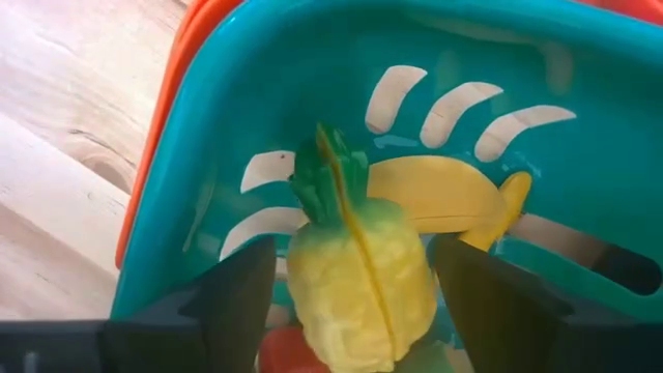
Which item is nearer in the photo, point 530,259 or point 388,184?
point 388,184

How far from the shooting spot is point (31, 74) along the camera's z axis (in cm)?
15.9

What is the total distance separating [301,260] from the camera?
0.320 feet

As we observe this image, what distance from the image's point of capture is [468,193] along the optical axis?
0.13 meters

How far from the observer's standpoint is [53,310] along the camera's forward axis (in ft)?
0.60

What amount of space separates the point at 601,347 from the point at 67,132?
0.21 m

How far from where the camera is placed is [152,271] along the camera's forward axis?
0.234 ft

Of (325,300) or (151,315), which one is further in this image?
(325,300)

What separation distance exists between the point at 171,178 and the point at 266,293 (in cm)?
4.5

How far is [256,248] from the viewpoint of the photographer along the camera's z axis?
92 millimetres

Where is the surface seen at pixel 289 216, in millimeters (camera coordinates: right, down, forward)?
(-19, 14, 168)

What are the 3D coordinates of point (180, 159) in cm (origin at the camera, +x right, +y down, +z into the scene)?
(-2.9, -0.6, 6.5)

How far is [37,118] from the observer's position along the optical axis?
0.16m

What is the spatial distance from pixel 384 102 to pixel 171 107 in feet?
0.34

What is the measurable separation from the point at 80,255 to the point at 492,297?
0.644ft

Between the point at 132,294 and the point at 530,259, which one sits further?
the point at 530,259

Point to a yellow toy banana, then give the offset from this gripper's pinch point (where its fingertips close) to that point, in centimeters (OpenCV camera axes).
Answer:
(440, 197), offset (3.3, -1.5, 2.0)

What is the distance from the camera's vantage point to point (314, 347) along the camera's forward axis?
9.9 centimetres
